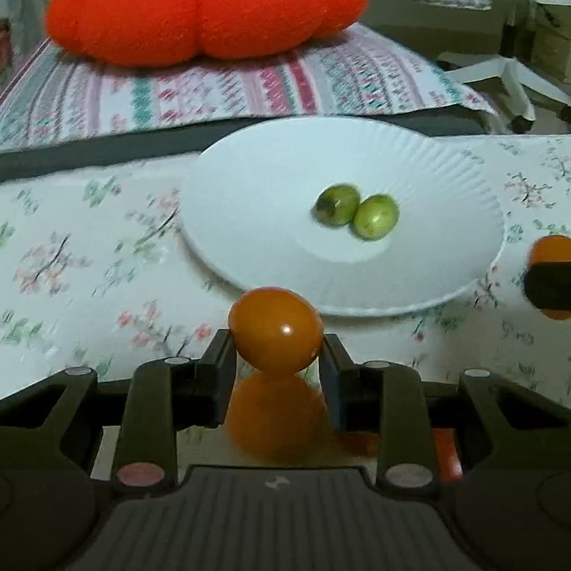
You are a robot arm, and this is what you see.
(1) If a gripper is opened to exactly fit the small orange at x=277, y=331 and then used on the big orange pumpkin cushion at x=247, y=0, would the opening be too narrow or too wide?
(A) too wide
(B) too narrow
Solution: B
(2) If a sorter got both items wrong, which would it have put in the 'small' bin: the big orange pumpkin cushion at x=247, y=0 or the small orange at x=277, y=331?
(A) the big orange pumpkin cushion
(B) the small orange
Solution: A
